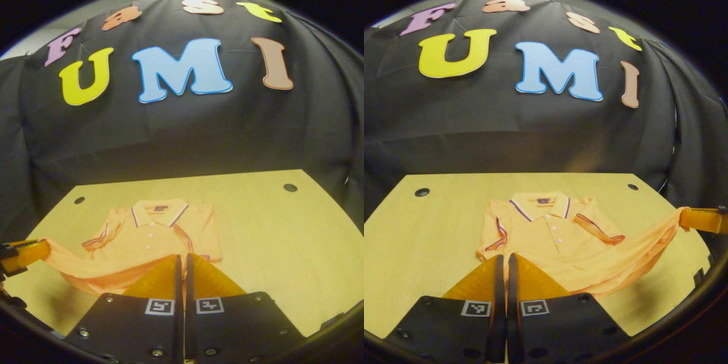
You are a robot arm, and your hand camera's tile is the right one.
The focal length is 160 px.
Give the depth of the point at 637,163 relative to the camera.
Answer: 0.809 m.
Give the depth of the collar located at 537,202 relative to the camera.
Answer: 0.479 m.
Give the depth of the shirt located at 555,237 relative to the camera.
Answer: 0.368 m.
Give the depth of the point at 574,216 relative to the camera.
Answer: 0.450 m.
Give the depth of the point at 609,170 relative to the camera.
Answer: 0.787 m.
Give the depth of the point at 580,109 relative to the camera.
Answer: 0.597 m.
